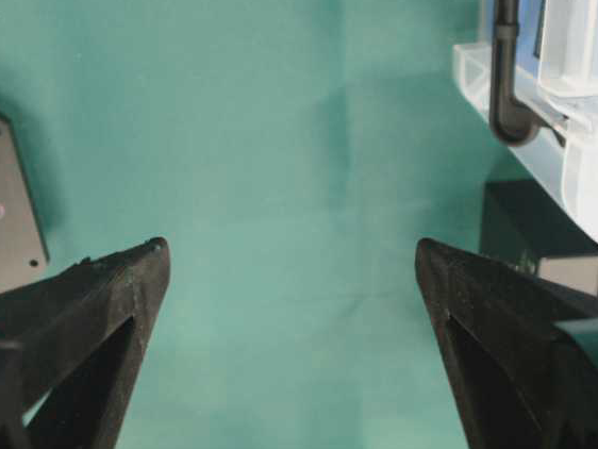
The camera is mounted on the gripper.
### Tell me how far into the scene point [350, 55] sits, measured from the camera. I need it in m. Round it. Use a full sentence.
Point [350, 55] is at a depth of 0.36 metres.

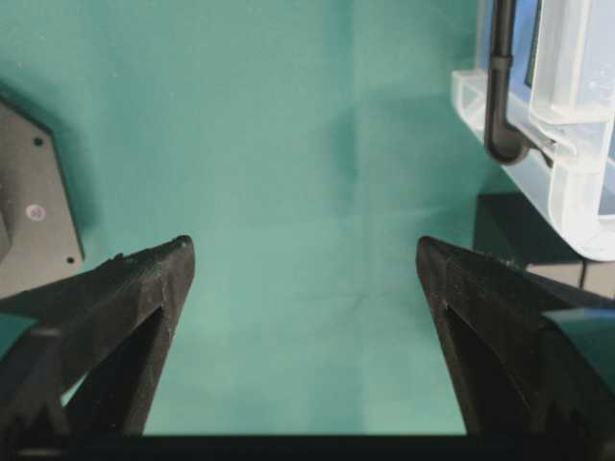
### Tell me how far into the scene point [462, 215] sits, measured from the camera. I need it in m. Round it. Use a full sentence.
Point [462, 215] is at a depth of 0.41 metres.

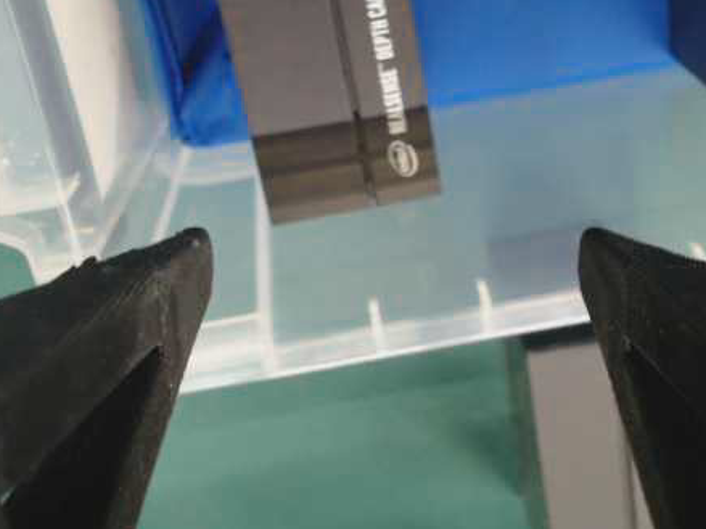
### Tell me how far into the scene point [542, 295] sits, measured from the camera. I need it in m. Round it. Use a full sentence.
Point [542, 295] is at a depth of 0.28 metres.

